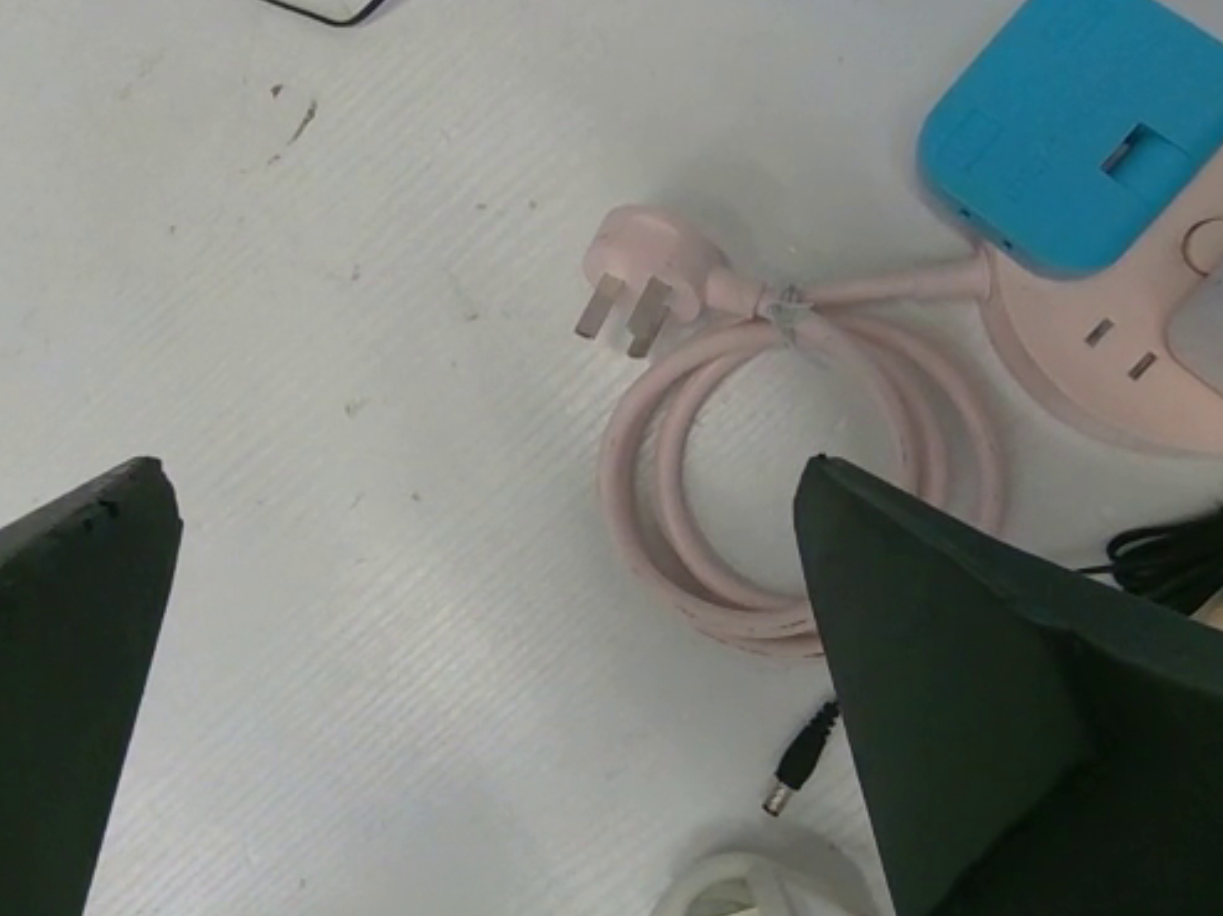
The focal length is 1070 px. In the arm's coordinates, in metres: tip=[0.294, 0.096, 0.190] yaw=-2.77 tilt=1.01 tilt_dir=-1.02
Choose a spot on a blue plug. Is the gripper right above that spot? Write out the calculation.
Blue plug: pixel (1090, 110)
Spot straight below the gripper: (655, 477)
Error right in the picture ≈ 0.111 m
Error up in the picture ≈ 0.087 m
Picture right, in the arm's axes = (cos(yaw), sin(yaw)) = (cos(-2.77), sin(-2.77)) = (-0.932, -0.363)
Picture up, in the arm's axes = (-sin(yaw), cos(yaw)) = (0.363, -0.932)
Move = error right * picture right + error up * picture up = 0.111 * (-0.932, -0.363) + 0.087 * (0.363, -0.932) = (-0.072, -0.121) m
New position = tip + move = (0.294, 0.096) + (-0.072, -0.121) = (0.222, -0.025) m
Length of the move = sqrt((-0.072)^2 + (-0.121)^2) = 0.141 m
Lined up (within 0.02 m)? 0.141 >= 0.02, so no
